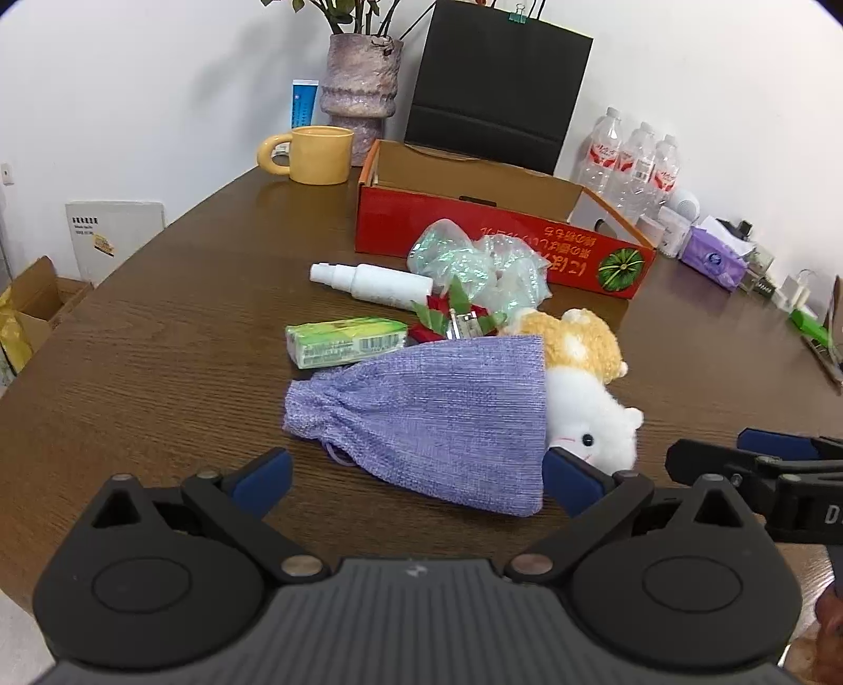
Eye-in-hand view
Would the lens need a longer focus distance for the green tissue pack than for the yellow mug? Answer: no
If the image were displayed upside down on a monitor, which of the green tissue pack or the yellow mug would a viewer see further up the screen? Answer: the green tissue pack
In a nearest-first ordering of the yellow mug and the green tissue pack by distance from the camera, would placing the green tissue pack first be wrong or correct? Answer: correct
